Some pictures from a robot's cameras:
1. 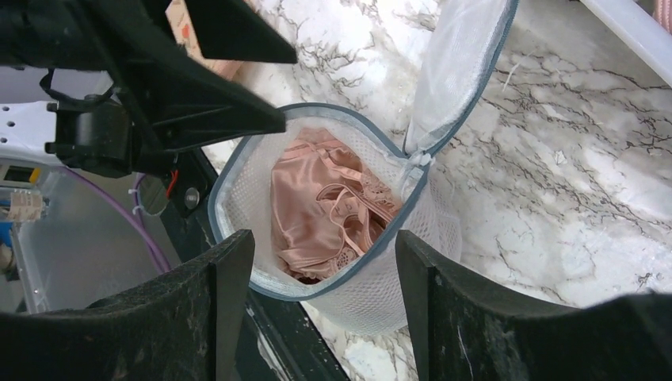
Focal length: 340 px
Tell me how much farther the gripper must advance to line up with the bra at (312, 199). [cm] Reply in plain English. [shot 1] 10.4 cm more.
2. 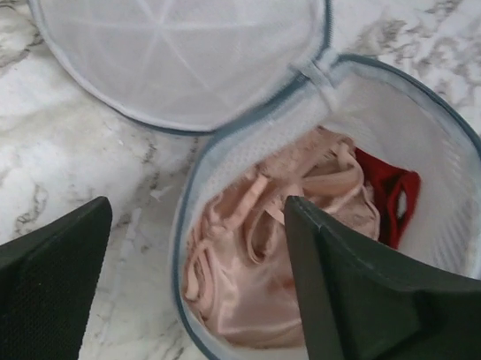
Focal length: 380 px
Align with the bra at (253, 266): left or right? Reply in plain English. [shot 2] Right!
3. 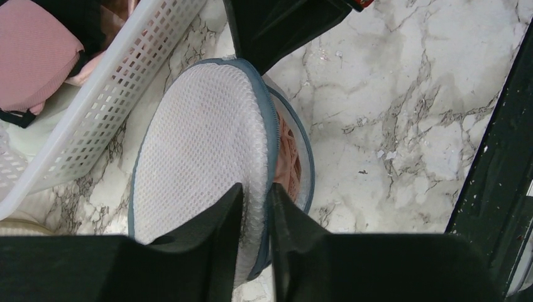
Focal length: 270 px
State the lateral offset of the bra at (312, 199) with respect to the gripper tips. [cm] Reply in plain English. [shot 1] Should be 1.4 cm to the left.
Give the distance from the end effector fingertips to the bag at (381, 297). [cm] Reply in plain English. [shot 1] Around 10.0 cm to the bag at (381, 297).
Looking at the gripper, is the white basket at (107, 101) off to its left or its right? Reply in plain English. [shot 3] Left, as far as I can tell.
